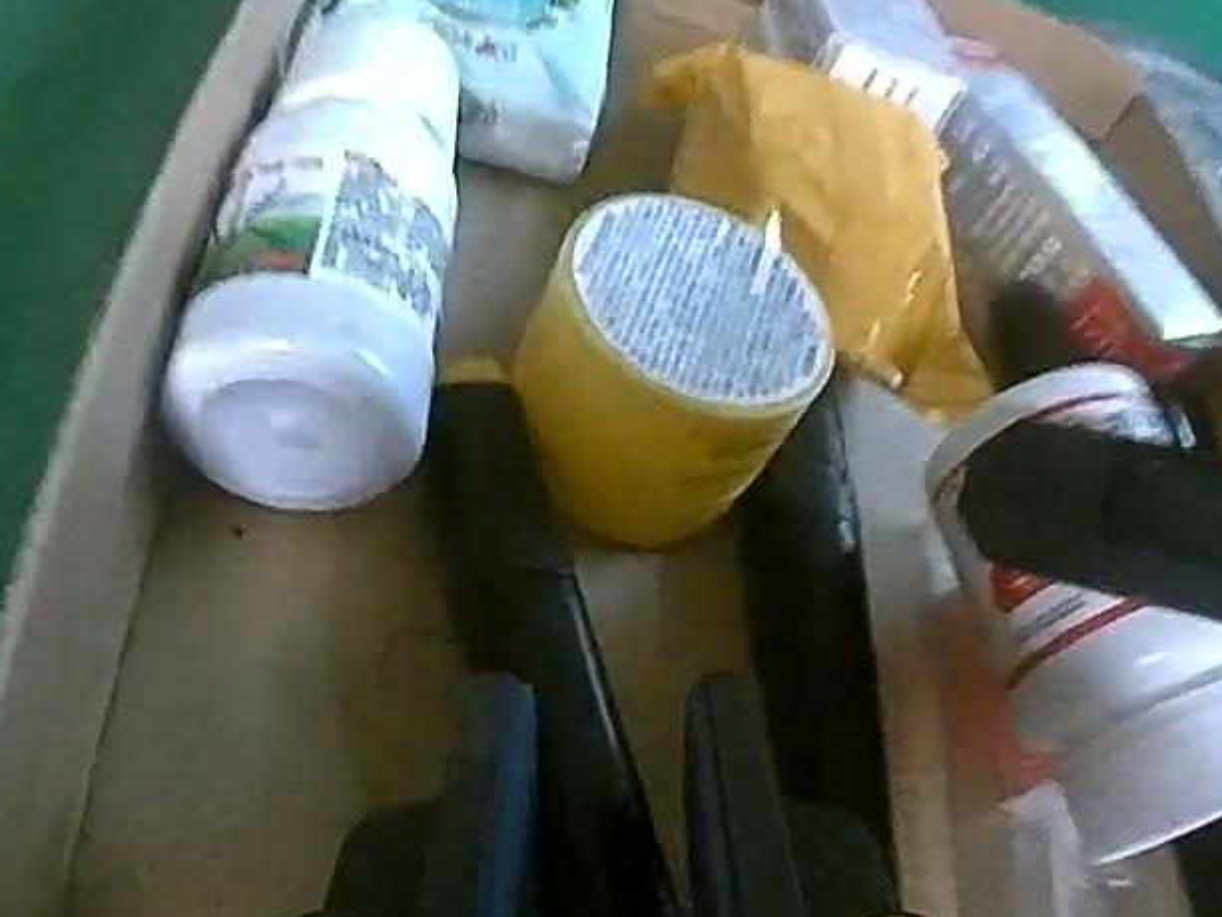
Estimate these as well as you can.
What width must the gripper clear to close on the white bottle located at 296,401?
~2.9 cm.

